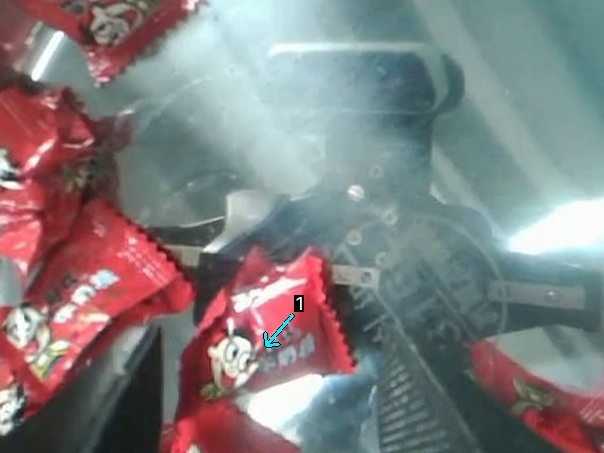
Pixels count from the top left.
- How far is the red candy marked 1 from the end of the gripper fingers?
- Close to 1.0 cm.
